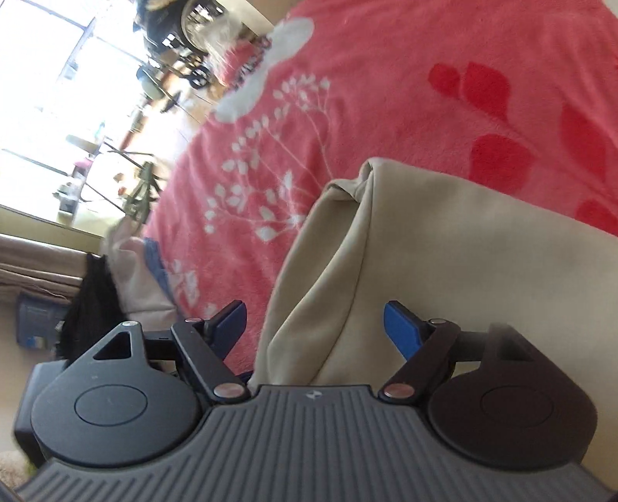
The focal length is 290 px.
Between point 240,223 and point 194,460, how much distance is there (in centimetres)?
26.1

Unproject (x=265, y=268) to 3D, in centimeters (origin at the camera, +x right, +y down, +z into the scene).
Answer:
(-4.3, 2.4, 25.5)

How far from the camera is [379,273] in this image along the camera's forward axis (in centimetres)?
17.3

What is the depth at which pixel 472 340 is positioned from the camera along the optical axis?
7.5 cm

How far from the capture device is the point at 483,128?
0.585 ft

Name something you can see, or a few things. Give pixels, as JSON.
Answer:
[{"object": "bright window", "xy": [58, 96]}]

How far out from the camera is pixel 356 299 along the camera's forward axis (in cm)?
17.5

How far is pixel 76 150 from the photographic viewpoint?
1.20 meters

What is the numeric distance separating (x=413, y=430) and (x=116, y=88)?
3018 mm

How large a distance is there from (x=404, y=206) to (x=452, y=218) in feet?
0.10

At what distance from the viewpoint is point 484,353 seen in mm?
67

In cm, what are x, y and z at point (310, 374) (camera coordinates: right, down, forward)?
(-0.2, 8.4, 17.1)

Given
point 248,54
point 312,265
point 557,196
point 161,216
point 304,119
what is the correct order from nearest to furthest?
point 557,196, point 312,265, point 304,119, point 161,216, point 248,54

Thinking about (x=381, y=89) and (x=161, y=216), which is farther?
(x=161, y=216)

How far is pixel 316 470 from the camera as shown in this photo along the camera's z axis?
3.8 centimetres

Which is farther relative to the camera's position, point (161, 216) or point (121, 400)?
point (161, 216)

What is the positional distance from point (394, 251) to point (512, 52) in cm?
21.1

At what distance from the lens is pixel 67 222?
124.2 centimetres
